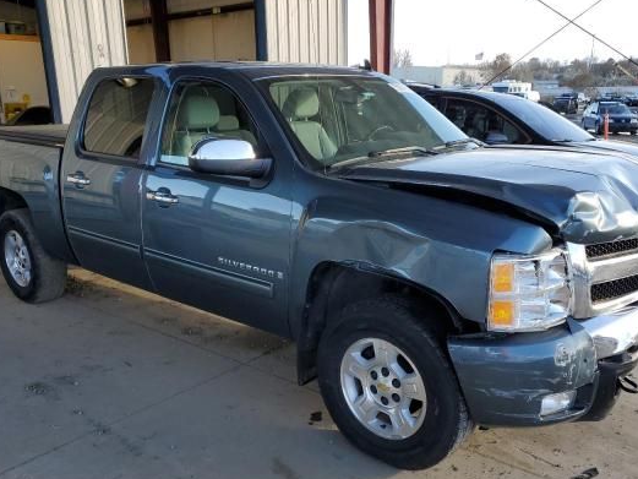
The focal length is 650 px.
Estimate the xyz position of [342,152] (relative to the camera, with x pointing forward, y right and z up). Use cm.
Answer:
(356, 13, 48)

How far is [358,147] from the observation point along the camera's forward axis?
366 centimetres

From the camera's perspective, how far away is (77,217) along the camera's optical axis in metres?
4.76

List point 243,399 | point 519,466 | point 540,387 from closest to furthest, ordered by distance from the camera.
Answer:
1. point 540,387
2. point 519,466
3. point 243,399

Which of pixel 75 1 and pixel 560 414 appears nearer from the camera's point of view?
pixel 560 414

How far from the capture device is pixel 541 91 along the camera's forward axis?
2926 inches

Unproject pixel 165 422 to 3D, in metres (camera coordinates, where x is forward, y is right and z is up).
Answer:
(3.60, -0.85, -1.02)

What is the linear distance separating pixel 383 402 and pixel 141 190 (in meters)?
2.08

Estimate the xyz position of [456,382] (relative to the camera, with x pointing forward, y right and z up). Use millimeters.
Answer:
(2790, 599, -626)

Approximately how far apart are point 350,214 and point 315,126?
86 cm

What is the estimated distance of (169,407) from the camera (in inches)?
148

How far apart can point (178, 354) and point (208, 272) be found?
0.98 meters

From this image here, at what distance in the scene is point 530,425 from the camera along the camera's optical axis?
8.88 feet

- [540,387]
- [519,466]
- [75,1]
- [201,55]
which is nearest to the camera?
[540,387]

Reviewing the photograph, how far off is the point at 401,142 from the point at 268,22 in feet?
26.0

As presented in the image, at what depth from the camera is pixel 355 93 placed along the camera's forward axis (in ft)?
13.6

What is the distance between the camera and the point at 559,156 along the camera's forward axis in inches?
140

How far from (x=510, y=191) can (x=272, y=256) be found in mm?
1305

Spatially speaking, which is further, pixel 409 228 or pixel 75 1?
pixel 75 1

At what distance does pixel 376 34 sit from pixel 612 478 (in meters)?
9.94

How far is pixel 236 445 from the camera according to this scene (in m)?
3.36

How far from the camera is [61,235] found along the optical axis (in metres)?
5.01

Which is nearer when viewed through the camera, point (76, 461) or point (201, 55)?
point (76, 461)
